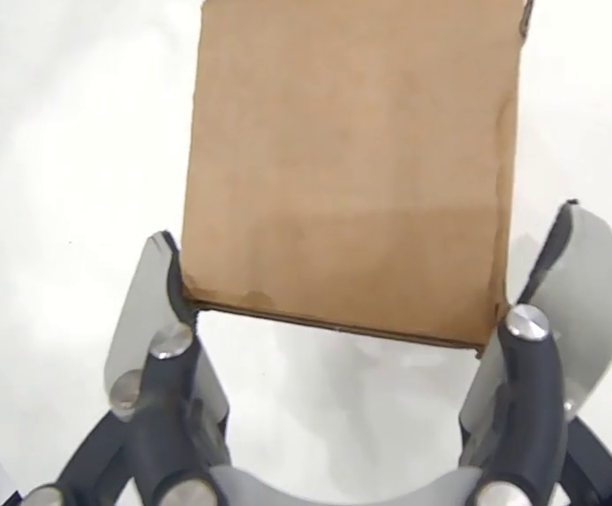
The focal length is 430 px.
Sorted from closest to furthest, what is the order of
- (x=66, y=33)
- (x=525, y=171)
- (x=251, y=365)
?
1. (x=525, y=171)
2. (x=251, y=365)
3. (x=66, y=33)

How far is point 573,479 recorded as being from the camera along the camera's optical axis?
0.239 feet

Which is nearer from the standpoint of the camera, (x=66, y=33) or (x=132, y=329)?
(x=132, y=329)

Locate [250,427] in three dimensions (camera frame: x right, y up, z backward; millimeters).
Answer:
(-26, -80, -203)

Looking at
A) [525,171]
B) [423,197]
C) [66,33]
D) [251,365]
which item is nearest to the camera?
[423,197]

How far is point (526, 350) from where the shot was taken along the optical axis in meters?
0.073

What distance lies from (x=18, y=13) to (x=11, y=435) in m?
0.234

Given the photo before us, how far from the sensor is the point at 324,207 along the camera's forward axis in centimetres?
10.2

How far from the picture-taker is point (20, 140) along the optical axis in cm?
24.2

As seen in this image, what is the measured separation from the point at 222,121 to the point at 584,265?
9.2 centimetres

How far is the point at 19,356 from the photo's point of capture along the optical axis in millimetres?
250

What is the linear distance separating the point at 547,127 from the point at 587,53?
34 mm

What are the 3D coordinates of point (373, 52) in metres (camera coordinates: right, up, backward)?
(0.015, 0.047, -0.096)

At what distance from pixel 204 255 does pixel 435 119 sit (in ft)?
0.217

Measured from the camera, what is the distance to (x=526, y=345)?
0.074m

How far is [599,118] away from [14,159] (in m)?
0.290

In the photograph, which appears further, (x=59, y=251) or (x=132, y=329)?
(x=59, y=251)

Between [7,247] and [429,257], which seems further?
[7,247]

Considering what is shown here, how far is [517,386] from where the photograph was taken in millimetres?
70

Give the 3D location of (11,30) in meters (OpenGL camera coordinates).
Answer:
(-0.165, 0.123, -0.242)

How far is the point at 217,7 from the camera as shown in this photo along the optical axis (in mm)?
109

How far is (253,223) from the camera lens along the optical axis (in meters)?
0.108

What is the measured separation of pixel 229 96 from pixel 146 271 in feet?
0.162
